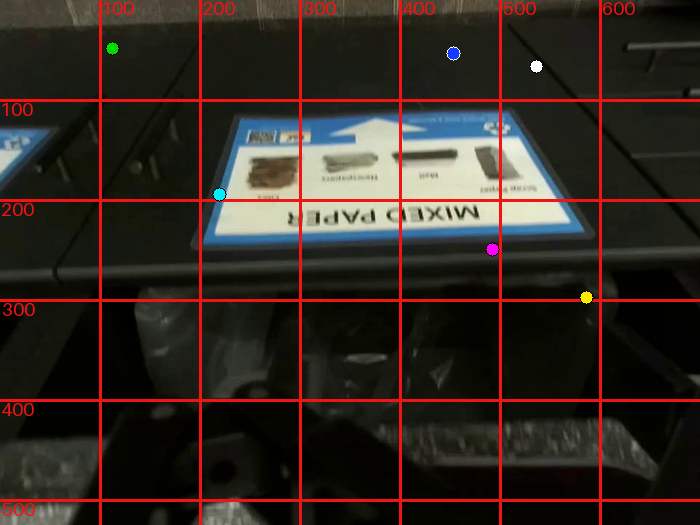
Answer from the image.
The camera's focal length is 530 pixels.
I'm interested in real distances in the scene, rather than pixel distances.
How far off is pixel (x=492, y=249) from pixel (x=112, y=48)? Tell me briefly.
Roughly 24.9 inches.
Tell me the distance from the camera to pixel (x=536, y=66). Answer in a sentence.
It's roughly 25.8 inches from the lens.
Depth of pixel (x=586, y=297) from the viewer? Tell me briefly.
Roughly 16.5 inches from the viewpoint.
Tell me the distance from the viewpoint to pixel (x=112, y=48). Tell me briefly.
About 29.3 inches.
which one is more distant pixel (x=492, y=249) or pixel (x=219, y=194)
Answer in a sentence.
Pixel (x=219, y=194) is more distant.
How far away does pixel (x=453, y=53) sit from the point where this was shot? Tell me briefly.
Approximately 27.6 inches.
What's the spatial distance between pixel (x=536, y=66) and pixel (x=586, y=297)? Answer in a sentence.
It's about 14.1 inches.
